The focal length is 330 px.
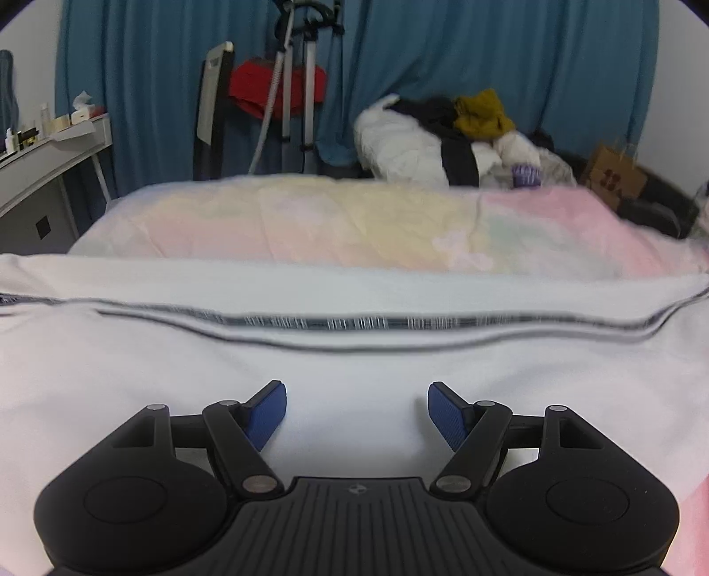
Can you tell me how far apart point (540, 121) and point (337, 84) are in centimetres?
101.6

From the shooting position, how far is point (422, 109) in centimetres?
109.3

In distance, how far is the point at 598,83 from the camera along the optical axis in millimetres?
1107

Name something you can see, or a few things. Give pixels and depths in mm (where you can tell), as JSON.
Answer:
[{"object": "bed", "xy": [355, 222], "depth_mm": 406}, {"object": "white garment", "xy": [355, 359]}]

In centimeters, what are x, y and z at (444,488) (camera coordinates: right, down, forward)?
(1.8, 3.6, 6.1)

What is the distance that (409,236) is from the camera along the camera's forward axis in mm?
400

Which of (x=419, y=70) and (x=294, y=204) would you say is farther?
(x=419, y=70)

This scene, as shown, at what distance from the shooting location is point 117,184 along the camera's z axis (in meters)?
1.283

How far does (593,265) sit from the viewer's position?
1.245 ft

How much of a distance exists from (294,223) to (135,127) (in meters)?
1.470

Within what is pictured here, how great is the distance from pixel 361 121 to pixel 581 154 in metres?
1.278

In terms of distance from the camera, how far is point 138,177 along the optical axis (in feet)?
4.226

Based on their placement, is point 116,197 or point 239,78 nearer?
point 239,78

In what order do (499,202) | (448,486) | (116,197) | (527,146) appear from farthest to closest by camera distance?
(116,197) > (527,146) > (499,202) > (448,486)

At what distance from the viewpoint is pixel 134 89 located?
1014mm

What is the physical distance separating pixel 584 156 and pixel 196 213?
194.2 centimetres

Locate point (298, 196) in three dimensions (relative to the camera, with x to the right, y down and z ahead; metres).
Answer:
(-0.080, -0.150, 0.410)

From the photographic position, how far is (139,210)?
34.8cm
